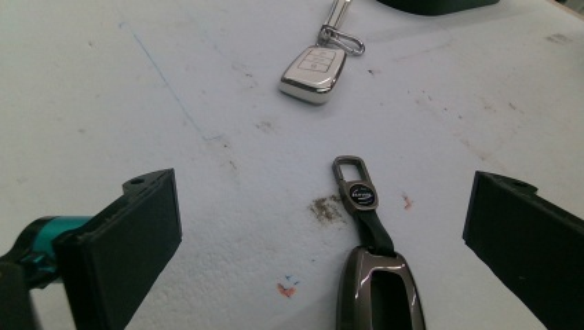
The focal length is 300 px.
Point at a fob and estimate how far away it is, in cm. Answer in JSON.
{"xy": [309, 79], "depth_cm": 22.5}
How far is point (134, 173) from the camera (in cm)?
16.8
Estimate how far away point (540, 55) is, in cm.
37.8
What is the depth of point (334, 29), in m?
0.29
